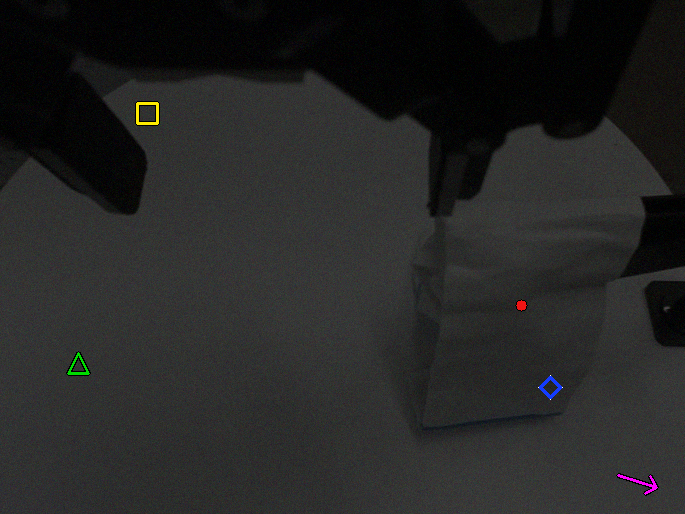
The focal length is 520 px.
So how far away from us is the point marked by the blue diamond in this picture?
about 0.456 meters
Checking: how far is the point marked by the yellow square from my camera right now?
about 0.746 meters
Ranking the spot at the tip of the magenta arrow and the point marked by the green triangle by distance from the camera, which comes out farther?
the point marked by the green triangle
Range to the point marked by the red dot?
about 0.369 meters
